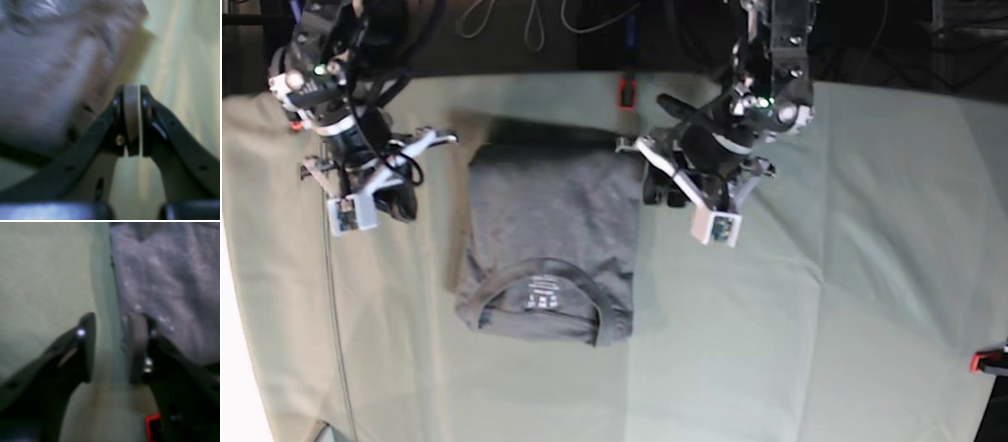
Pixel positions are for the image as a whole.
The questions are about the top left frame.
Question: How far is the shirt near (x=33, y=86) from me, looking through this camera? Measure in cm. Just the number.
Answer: 18.3

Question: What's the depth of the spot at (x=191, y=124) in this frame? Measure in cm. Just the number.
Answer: 18.7

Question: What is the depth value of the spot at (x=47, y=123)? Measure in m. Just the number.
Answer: 0.171

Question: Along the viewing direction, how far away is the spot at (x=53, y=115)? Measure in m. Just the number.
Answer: 0.172

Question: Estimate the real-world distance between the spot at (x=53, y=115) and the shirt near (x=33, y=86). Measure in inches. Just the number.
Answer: 1.5

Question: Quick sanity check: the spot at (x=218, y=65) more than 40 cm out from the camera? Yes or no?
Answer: no

